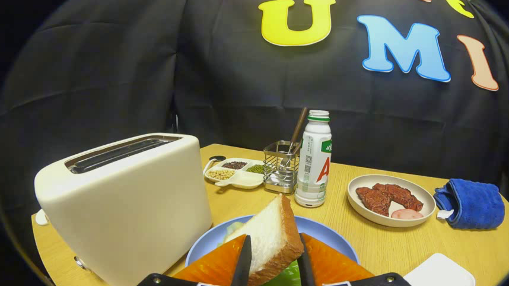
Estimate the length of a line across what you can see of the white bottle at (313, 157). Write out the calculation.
Actual size ≈ 5.7 cm
Edges: (299, 156), (330, 160)
Size in pixels = √((330 − 299)² + (160 − 156)²) = 31 px
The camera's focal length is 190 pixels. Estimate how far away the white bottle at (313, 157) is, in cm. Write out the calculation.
Distance from the camera = focal length × actual size ÷ size in pixels = 190 × 5.7 ÷ 31 = 34.9 cm
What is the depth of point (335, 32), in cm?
55.0
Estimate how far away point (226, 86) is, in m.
0.732
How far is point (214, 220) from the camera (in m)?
0.321
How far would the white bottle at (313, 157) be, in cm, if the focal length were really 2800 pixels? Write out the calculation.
Distance from the camera = focal length × actual size ÷ size in pixels = 2800 × 5.7 ÷ 31 = 514.8 cm
